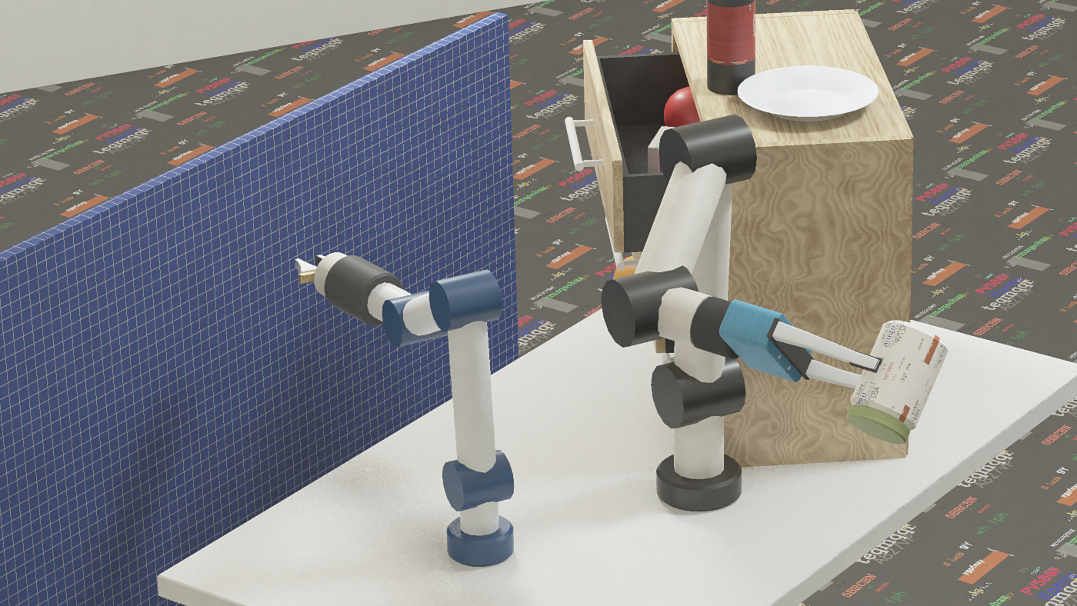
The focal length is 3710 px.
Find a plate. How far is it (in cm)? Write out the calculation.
Location: (808, 92)
Endpoints: (738, 93), (877, 93)
Span in pixels = 877 − 738 = 139 px
Actual span ≈ 16.9 cm
Depth = focal length × actual span / span in pixels = 3710 × 16.9 / 139 = 451.1 cm
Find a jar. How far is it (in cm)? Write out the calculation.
Location: (897, 381)
Endpoints: (873, 435), (920, 327)
Span in pixels = √((920 − 873)² + (435 − 327)²) = 118 px
Actual span ≈ 12.9 cm
Depth = focal length × actual span / span in pixels = 3710 × 12.9 / 118 = 405.6 cm
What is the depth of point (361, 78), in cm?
501.6
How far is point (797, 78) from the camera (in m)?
4.59
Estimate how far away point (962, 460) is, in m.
4.60
